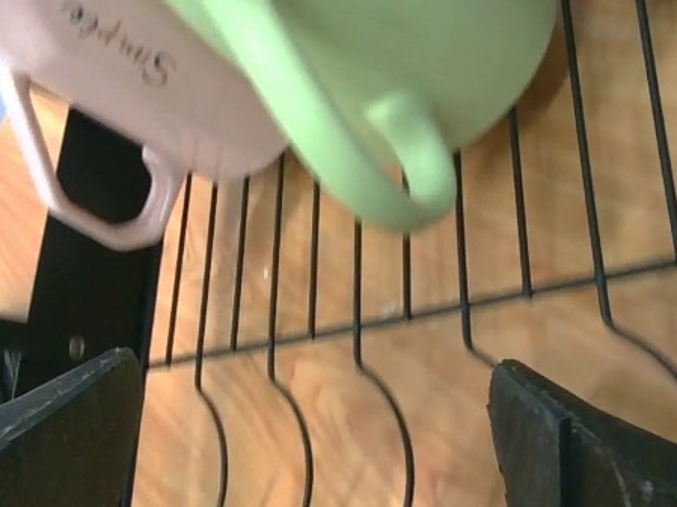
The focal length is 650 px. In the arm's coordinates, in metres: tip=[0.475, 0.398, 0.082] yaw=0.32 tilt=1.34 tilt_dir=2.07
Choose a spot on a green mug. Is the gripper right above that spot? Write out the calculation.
Green mug: at (383, 26)
Spot straight below the gripper: (445, 409)
Gap right in the image ≈ 0.033 m (measured in the arm's xy plane; from this camera angle, the point appears left of the landing spot)
Gap up in the image ≈ 0.070 m
Image right, in the arm's axes = (cos(yaw), sin(yaw)) = (cos(0.32), sin(0.32)) = (0.949, 0.315)
Image up, in the arm's axes = (-sin(yaw), cos(yaw)) = (-0.315, 0.949)
Move = gap right × image right + gap up × image up = 0.033 × (0.949, 0.315) + 0.070 × (-0.315, 0.949) = (0.009, 0.077) m
New position = tip + move = (0.475, 0.398) + (0.009, 0.077) = (0.484, 0.475) m
Length of the move = √(0.009² + 0.077²) = 0.078 m
Lined up (within 0.02 m)? 0.078 ≥ 0.02, so no
